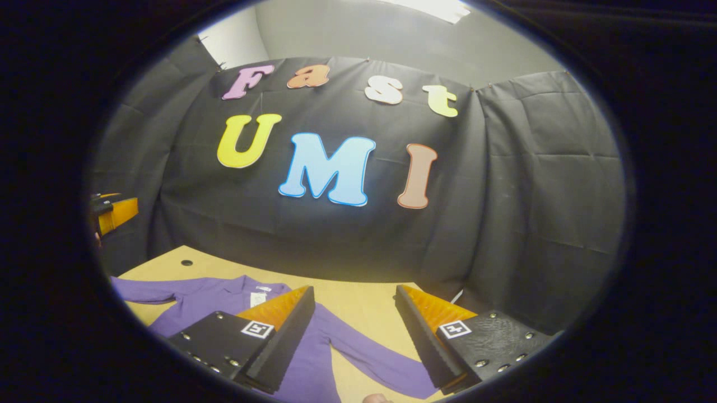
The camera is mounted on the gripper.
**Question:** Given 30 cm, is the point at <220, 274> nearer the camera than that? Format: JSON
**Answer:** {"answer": false}

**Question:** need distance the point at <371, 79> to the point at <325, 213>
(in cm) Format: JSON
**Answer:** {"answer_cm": 79}

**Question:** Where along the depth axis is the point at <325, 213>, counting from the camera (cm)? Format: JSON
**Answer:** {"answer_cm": 68}

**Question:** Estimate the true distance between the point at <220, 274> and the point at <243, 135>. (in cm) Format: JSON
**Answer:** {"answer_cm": 67}

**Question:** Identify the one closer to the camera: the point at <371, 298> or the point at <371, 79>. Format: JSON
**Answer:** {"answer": "point at <371, 298>"}

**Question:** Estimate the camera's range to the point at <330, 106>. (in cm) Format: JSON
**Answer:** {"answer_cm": 68}

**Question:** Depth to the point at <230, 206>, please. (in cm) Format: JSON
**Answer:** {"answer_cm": 62}

